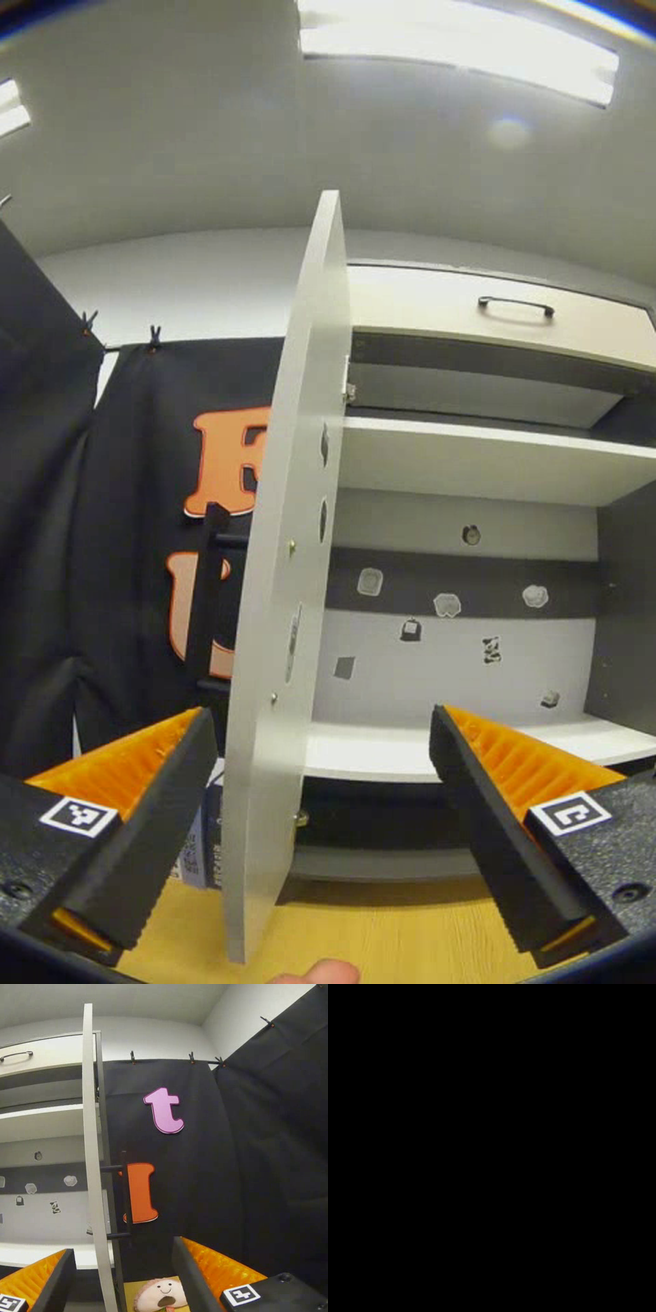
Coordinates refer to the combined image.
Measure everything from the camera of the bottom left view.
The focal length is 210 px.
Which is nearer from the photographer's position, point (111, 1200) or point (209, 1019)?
point (111, 1200)

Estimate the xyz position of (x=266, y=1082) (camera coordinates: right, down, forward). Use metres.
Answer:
(0.552, -0.382, 0.918)

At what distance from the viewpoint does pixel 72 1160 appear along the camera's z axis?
0.740 meters

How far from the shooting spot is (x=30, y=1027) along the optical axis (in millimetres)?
1600

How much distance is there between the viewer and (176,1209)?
0.986 metres

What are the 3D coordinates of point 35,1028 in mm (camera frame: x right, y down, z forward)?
(-1338, -1617, 1618)

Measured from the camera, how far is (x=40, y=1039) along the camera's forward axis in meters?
0.529

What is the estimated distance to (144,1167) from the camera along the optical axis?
101.4cm

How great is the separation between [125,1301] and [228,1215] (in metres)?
0.720

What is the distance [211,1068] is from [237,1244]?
124.7 centimetres

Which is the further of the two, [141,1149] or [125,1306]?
[141,1149]

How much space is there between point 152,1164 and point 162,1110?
1.116 feet

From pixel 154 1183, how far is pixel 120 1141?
30.3 centimetres

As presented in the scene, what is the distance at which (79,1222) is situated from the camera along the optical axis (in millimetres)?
692

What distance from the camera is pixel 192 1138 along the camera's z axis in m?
1.095

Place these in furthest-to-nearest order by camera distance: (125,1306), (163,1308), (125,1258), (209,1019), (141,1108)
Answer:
(209,1019) → (141,1108) → (125,1258) → (163,1308) → (125,1306)

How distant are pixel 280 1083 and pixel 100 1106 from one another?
2.797 ft

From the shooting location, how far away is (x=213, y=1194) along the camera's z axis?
102.2cm

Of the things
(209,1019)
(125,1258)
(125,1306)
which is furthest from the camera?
(209,1019)

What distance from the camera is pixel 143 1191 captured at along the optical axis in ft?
3.235

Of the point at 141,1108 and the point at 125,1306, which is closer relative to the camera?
the point at 125,1306

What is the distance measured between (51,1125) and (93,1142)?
0.448 meters

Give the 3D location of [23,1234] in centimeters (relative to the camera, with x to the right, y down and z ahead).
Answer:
(-54.9, 40.0, 61.0)
